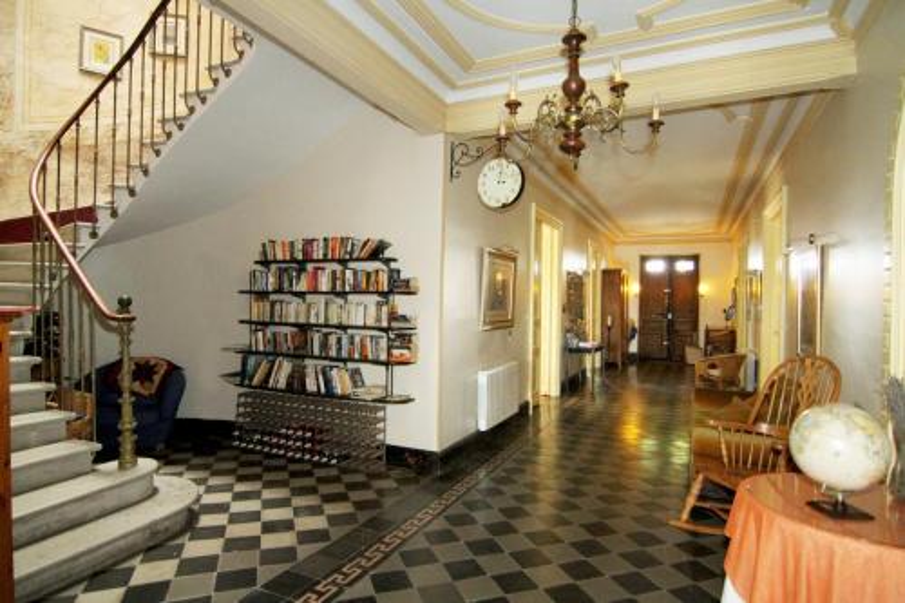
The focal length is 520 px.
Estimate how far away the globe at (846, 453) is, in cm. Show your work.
Edges: (788, 447), (892, 447)
Physical size ≈ 33.6 cm
Apparent size = 892 - 788 = 104 px
Distance = focal length * physical size / apparent size = 520 * 33.6 / 104 = 168.0 cm
